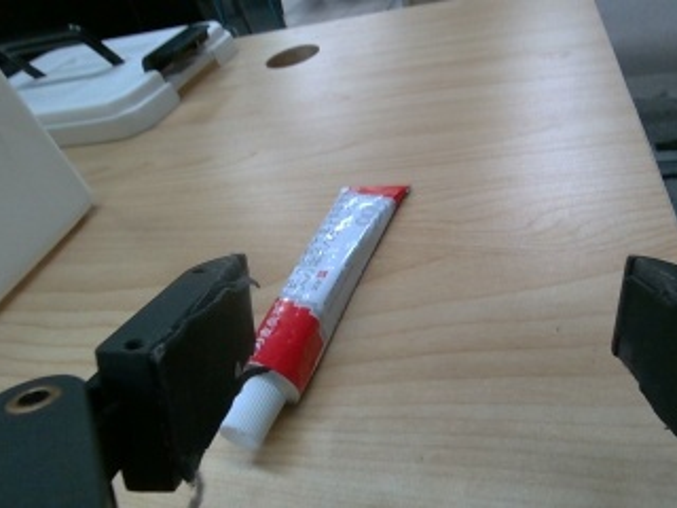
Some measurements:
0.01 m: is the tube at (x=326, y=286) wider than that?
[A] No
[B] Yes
[B] Yes
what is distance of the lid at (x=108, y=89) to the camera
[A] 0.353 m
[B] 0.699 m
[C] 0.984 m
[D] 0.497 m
[A] 0.353 m
